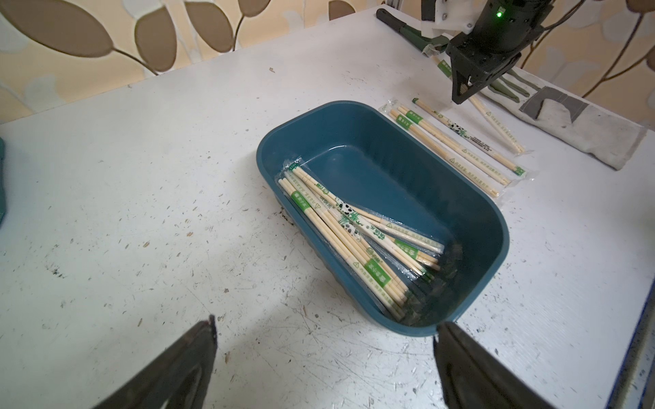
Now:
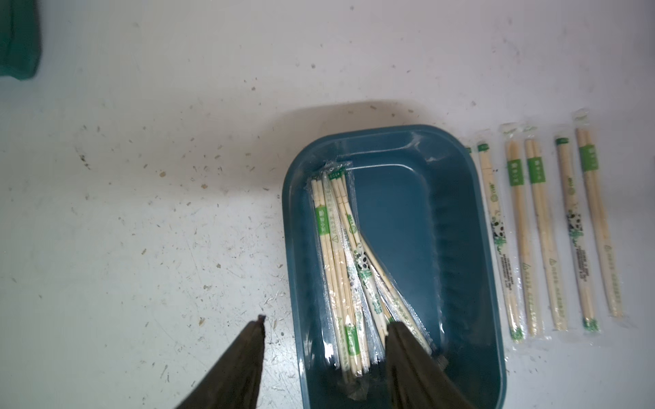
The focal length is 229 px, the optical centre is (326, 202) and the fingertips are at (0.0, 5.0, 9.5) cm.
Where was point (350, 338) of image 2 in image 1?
[375, 270]
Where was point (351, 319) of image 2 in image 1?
[365, 257]
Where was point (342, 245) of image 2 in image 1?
[325, 208]
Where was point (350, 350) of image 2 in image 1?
[381, 282]
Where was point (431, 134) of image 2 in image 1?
[342, 104]
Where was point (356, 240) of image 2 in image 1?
[332, 197]
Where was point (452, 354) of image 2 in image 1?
[458, 235]
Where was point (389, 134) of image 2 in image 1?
[313, 114]
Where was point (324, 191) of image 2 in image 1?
[291, 182]
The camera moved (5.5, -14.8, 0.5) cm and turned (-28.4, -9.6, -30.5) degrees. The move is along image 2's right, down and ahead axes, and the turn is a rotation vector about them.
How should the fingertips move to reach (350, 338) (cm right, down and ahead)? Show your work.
Match in image 1: (375, 270)
Lens distortion: small
Without the rotation = (375, 270) rotated by (28.4, 9.6, 30.5) degrees = (400, 185)
Disparity in y = 185 − 338 = -153 px
Pixels from centre = 185 − 202 = -17 px
Depth = (focal length × move down − pixels from centre × move ahead) ÷ disparity = (229 × (-14.8) − (-17) × 0.5) ÷ (-153) = (-3389.2 − (-8.5)) ÷ (-153) = -3380.7 ÷ (-153) = 22.1 cm
Right of the camera ≈ 2.3 cm
Down from the camera ≈ 12.3 cm
Offset = (right, down, depth) − fingertips = (2.3, 12.3, 22.1) − (0.0, 5.0, 9.5) = (2.3, 7.3, 12.6) cm
Would closing now pinch that exact spot? no
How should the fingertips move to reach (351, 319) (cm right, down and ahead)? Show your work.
Match in image 1: (365, 257)
Lens distortion: small
Without the rotation = (365, 257) rotated by (28.4, 9.6, 30.5) degrees = (400, 169)
Disparity in y = 169 − 319 = -150 px
Pixels from centre = 169 − 202 = -33 px
Depth = (focal length × move down − pixels from centre × move ahead) ÷ disparity = (229 × (-14.8) − (-33) × 0.5) ÷ (-150) = (-3389.2 − (-16.5)) ÷ (-150) = -3372.7 ÷ (-150) = 22.5 cm
Right of the camera ≈ 2.4 cm
Down from the camera ≈ 10.7 cm
Offset = (right, down, depth) − fingertips = (2.4, 10.7, 22.5) − (0.0, 5.0, 9.5) = (2.4, 5.7, 13.0) cm
Would closing now pinch that exact spot? no
